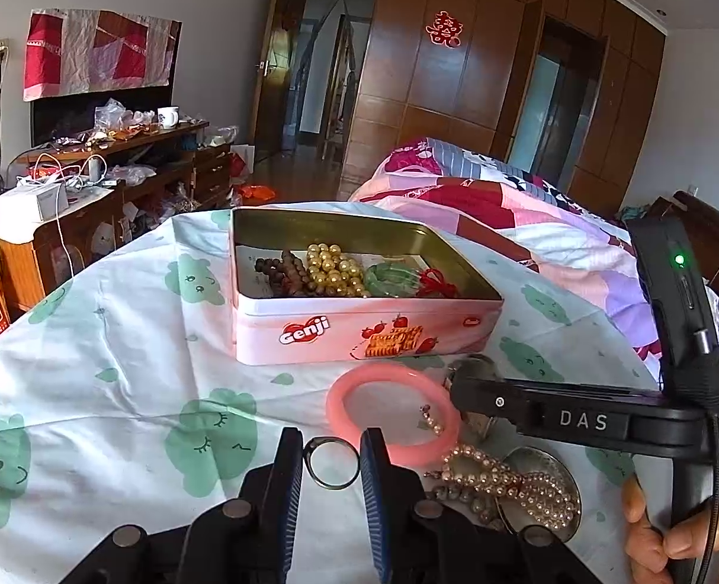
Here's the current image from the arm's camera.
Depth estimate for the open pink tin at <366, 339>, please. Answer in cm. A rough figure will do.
The camera is 23 centimetres from the open pink tin at <366, 339>.

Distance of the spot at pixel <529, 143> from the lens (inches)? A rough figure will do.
Looks like 130 inches.

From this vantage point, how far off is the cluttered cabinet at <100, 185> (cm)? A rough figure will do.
Maybe 95 centimetres.

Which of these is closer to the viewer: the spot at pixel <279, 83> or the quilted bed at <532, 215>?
The quilted bed at <532, 215> is the nearer one.

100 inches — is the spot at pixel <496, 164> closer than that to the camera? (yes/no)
Yes

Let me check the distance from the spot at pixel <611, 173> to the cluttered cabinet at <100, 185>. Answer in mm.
It's about 3580 millimetres.

